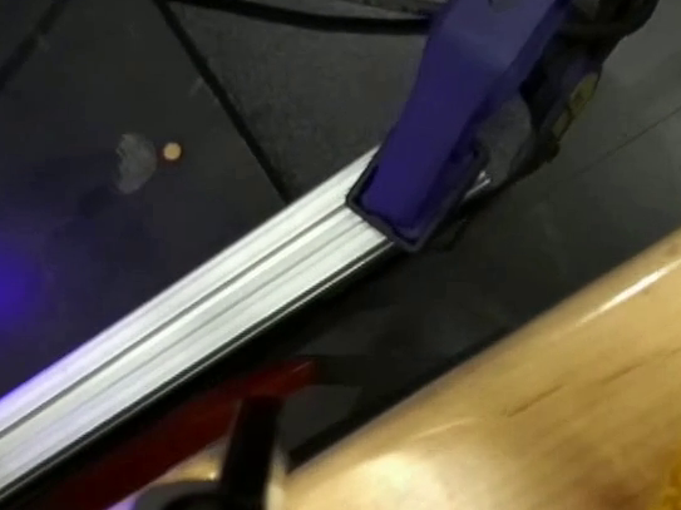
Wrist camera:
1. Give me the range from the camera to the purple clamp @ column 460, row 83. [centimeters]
22.3 centimeters
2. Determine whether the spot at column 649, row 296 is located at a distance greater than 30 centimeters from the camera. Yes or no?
No
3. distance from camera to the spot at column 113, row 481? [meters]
0.291 meters
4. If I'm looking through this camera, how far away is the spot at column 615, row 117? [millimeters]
1166 millimeters
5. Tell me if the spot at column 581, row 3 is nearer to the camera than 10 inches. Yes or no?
No
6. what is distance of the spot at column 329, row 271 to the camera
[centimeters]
27.2 centimeters
